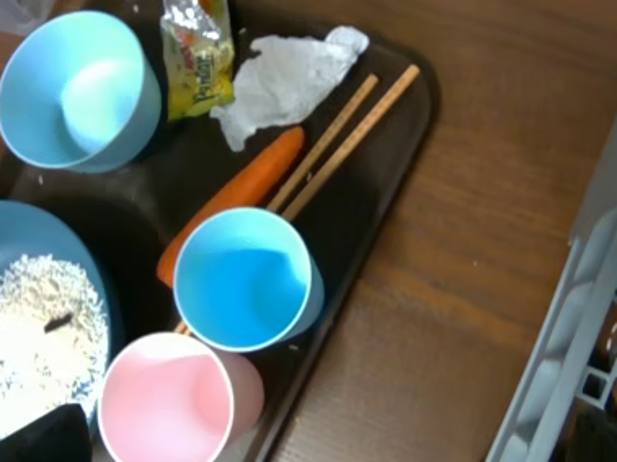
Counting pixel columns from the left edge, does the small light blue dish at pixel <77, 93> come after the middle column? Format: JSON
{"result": "no"}
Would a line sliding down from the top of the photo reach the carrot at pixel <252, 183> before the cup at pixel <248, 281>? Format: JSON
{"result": "yes"}
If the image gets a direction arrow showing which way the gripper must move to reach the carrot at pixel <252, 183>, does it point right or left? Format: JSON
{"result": "left"}
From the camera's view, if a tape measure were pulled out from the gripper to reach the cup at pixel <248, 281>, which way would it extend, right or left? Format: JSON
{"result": "left"}
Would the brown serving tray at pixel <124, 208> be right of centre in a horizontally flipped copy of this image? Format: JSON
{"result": "yes"}
